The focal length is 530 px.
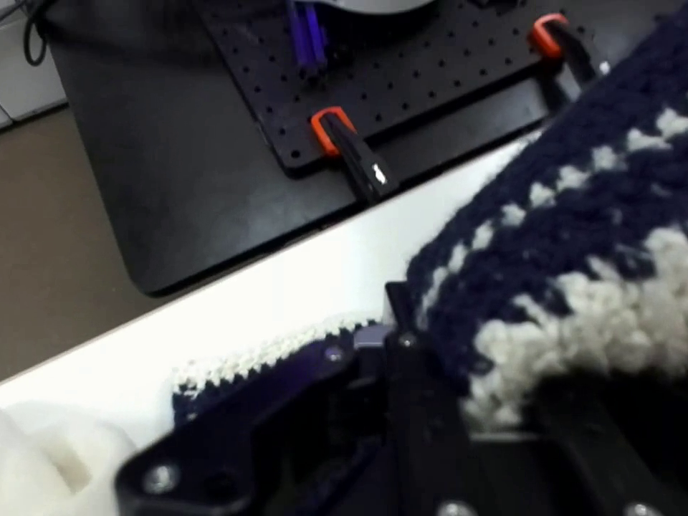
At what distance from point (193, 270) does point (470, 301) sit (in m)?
0.310

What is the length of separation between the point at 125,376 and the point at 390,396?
24.3cm

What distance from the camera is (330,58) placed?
1.498ft

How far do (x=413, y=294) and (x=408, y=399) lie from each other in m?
0.050

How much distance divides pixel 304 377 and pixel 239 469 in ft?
0.092

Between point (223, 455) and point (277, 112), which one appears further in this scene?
point (277, 112)

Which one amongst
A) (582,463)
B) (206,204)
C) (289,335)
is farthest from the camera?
(206,204)

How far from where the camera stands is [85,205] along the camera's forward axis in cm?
128.8

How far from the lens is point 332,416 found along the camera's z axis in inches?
4.69

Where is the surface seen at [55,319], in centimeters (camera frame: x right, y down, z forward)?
(-65.6, 14.0, 116.9)

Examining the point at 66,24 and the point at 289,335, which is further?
the point at 66,24

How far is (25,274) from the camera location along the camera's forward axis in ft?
3.975

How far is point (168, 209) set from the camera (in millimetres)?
410

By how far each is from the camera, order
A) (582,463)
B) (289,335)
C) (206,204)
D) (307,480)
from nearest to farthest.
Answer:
(582,463) < (307,480) < (289,335) < (206,204)

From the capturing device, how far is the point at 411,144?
44.2 cm

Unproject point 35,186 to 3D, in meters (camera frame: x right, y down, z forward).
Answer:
(-0.785, -0.181, 1.306)

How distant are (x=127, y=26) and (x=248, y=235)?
26.2cm

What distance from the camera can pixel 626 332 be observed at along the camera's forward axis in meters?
0.094

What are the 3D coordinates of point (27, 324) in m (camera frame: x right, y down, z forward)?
(-0.718, 0.151, 1.163)

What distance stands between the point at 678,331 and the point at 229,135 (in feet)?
1.304

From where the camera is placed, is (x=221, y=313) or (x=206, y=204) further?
(x=206, y=204)

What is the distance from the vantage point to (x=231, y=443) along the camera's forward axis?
3.54 inches

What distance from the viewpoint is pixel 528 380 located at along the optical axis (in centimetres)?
10.2
